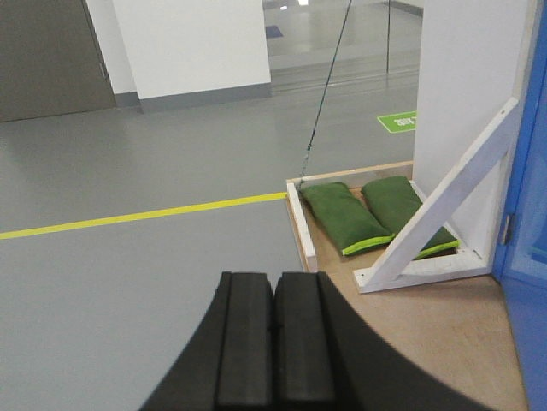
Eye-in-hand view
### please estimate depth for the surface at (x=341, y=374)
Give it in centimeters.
Looking through the camera, the surface at (x=341, y=374) is about 8.2 cm away.

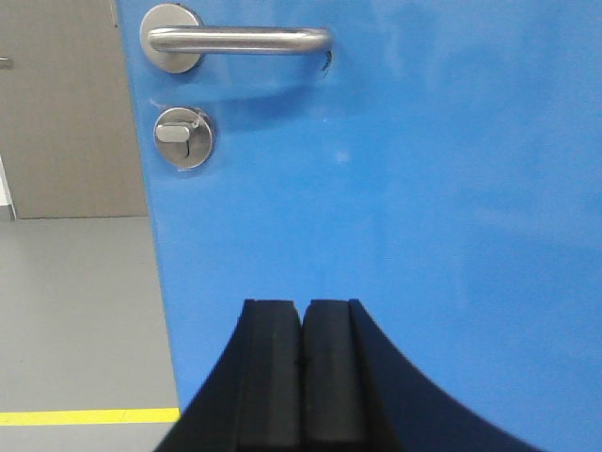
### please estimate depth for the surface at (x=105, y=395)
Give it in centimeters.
Looking through the camera, the surface at (x=105, y=395) is about 149.5 cm away.

